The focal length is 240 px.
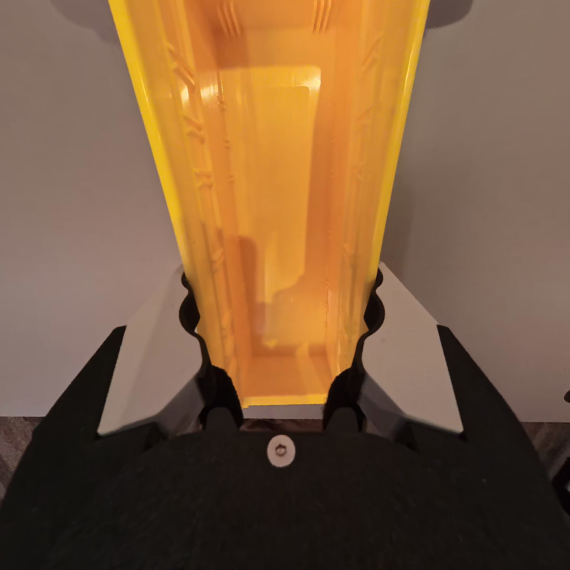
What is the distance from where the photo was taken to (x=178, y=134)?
0.113 m

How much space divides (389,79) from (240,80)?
0.411 feet

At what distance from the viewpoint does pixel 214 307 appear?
15.4 centimetres

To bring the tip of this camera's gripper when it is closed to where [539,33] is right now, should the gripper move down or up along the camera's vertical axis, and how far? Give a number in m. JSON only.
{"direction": "up", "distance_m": 0.210}

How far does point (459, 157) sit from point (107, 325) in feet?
1.615

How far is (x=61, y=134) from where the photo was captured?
25.3 cm

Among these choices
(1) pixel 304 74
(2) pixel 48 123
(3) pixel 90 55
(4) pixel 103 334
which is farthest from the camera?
(4) pixel 103 334

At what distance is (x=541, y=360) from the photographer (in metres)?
0.354

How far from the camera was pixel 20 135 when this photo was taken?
0.832ft

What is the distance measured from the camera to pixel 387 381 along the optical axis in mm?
68

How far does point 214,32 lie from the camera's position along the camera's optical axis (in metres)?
0.160

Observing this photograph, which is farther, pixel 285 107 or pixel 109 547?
pixel 285 107

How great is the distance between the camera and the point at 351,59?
14.0 cm

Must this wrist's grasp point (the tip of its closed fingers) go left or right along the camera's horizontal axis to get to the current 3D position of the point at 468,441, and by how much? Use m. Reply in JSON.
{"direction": "right", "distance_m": 0.042}

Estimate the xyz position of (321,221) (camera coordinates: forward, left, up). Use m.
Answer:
(0.218, -0.033, 0.058)

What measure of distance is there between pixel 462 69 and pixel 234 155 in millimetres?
232

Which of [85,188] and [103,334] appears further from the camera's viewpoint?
[103,334]

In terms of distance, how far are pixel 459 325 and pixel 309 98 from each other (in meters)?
0.336

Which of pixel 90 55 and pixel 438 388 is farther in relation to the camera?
pixel 90 55

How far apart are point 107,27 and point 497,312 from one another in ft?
1.764

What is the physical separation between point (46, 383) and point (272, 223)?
0.472 meters

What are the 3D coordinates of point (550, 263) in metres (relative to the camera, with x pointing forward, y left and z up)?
(0.296, -0.329, 0.027)

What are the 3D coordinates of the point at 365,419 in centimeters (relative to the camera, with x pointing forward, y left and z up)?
(9.3, -3.1, -5.2)

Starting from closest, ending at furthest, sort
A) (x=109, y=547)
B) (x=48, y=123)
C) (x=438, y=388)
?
1. (x=109, y=547)
2. (x=438, y=388)
3. (x=48, y=123)

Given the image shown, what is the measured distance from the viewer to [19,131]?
253 millimetres

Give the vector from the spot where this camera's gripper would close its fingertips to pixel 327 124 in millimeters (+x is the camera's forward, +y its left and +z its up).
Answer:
(34, -33, 111)

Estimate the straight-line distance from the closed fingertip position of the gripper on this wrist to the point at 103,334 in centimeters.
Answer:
34.6
